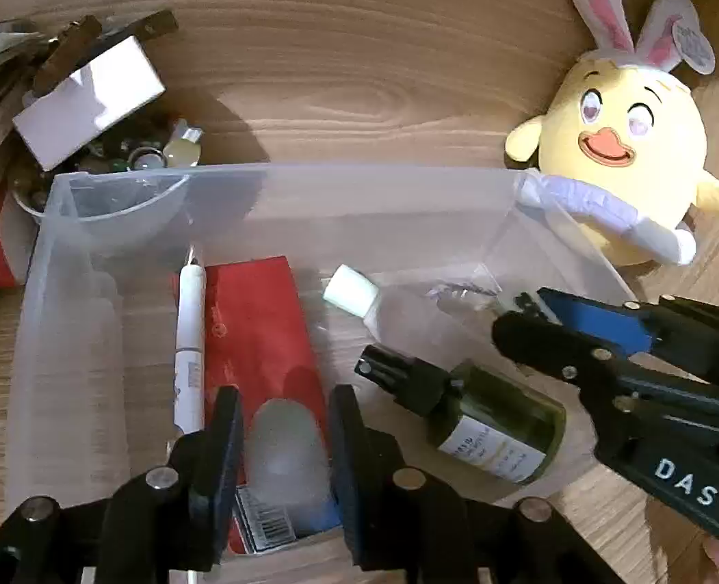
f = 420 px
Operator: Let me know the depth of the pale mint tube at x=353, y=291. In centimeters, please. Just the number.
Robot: 21.4
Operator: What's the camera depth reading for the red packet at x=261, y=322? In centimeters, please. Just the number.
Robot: 17.7
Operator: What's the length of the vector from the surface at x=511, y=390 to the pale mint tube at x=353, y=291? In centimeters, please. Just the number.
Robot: 9.3
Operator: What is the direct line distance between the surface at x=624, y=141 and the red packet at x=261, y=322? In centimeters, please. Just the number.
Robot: 28.4
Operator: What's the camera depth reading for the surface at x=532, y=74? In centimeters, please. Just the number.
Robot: 31.9
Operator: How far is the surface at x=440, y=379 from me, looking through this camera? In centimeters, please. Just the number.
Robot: 17.1
